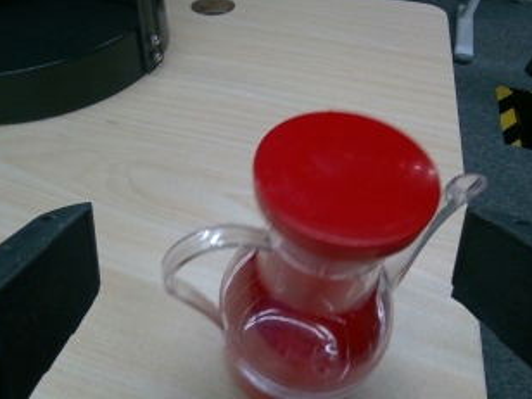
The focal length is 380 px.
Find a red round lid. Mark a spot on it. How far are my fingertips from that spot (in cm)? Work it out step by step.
Where the fingertips would meet: at (269, 213), depth ≈ 11.2 cm
Red round lid: at (348, 187), depth ≈ 8.5 cm
Forward = object depth - fingertip depth = 8.5 - 11.2 = -2.7 cm
Right of the fingertips ≈ 1.6 cm
Down from the fingertips ≈ -0.7 cm
Distance = √(forward² + right² + down²) = √((-2.7)² + 1.6² + (-0.7)²) = 3.2 cm
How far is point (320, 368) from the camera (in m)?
0.116
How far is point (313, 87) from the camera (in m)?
0.315
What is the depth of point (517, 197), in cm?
103.9
